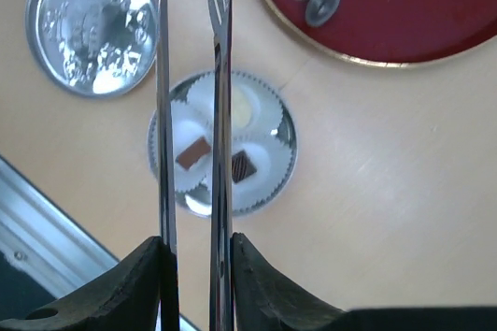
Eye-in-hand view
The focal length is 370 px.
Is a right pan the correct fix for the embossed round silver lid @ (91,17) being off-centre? no
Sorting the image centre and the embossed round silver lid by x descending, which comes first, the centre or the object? the centre
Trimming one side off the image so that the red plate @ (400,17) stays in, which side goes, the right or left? left
